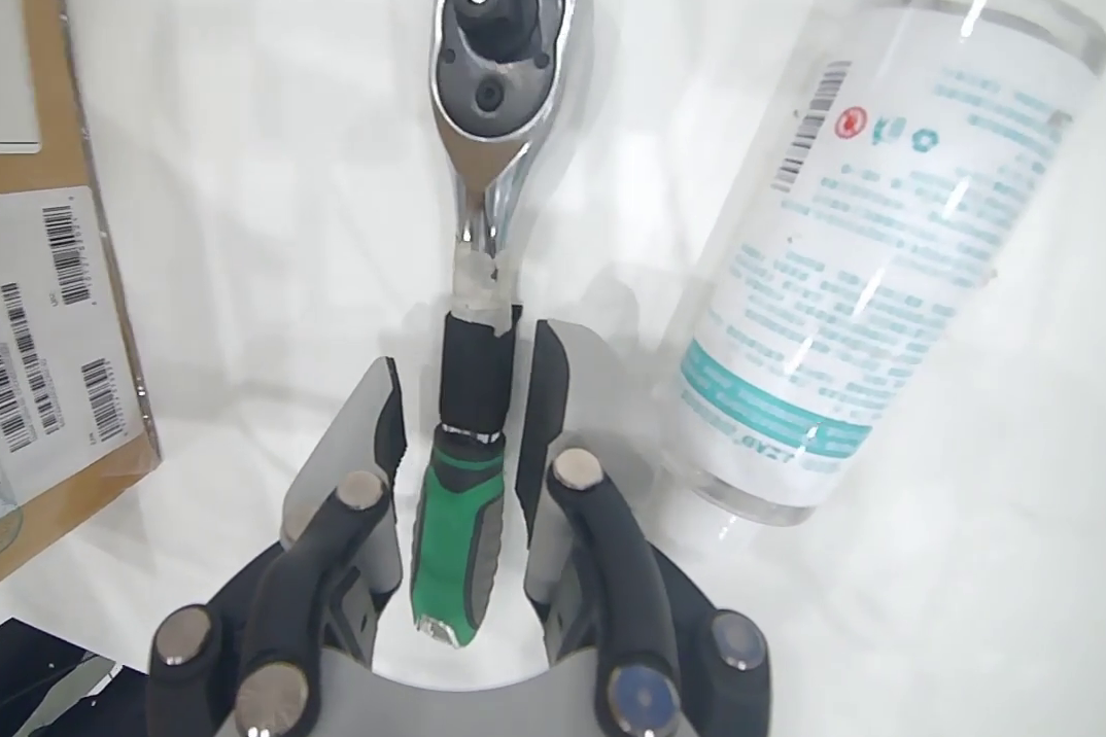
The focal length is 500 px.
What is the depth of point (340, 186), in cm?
14.7
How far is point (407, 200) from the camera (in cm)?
14.2
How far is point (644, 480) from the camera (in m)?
0.094
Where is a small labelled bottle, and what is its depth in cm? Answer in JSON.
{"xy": [951, 92], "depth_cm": 6.6}
